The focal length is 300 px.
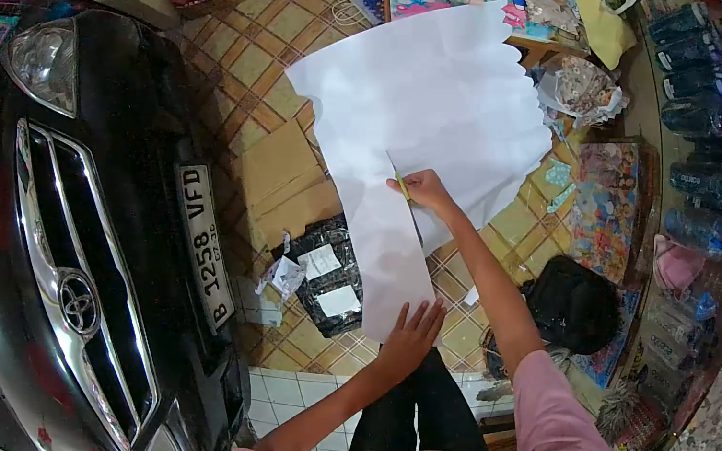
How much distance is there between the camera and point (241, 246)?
3.861ft

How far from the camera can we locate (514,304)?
1.195 ft

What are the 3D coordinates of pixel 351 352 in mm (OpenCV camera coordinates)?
(-44, 554, 1210)

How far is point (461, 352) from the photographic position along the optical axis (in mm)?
1180

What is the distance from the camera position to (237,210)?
1158mm

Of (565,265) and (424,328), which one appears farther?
(565,265)

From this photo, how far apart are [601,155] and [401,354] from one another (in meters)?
1.046

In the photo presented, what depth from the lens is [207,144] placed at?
1.132 metres

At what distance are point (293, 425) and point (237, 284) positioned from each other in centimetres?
99.8

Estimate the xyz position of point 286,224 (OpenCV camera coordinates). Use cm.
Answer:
(-28.9, -0.6, 112.2)

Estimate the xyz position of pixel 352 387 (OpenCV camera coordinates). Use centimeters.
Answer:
(-1.4, 22.7, 37.1)

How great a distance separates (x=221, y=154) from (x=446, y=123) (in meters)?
0.960

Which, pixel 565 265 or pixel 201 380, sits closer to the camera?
pixel 201 380

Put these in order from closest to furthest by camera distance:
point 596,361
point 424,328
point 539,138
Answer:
point 424,328
point 539,138
point 596,361

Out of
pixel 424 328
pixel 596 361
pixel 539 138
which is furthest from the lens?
pixel 596 361

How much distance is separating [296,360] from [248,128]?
1070mm

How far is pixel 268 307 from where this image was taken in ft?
4.040

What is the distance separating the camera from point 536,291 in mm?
1086

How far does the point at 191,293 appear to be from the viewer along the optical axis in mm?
688

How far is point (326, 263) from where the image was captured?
3.611 feet

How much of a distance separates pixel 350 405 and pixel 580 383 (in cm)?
133.8

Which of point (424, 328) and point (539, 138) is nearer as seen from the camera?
point (424, 328)

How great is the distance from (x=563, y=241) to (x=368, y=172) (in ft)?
3.191
